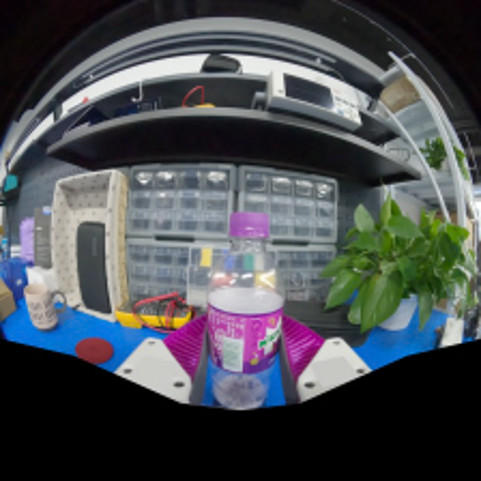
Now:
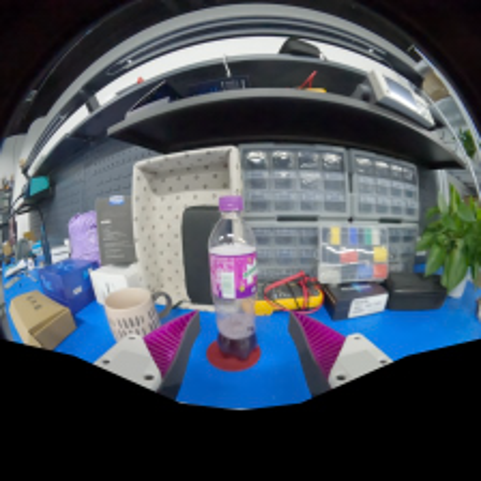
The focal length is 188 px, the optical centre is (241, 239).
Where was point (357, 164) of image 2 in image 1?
[247, 181]
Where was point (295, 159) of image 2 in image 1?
[177, 179]
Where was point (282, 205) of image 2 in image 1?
[161, 224]
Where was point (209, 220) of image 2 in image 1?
[92, 235]
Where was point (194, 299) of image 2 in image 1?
[88, 305]
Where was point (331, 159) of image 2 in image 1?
[216, 178]
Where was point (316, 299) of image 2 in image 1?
[180, 320]
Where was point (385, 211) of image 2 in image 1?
[283, 232]
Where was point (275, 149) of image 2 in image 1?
[161, 169]
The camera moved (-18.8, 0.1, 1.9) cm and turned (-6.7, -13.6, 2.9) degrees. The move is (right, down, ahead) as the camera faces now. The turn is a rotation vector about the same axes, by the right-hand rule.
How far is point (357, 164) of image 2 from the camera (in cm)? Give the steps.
Same point in image 1: (247, 181)
Lens distortion: too large to triangulate
Depth by eye ~ 37.6 cm
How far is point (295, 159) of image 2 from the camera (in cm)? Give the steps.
Same point in image 1: (177, 179)
Lens distortion: too large to triangulate
Depth by eye ~ 40.4 cm
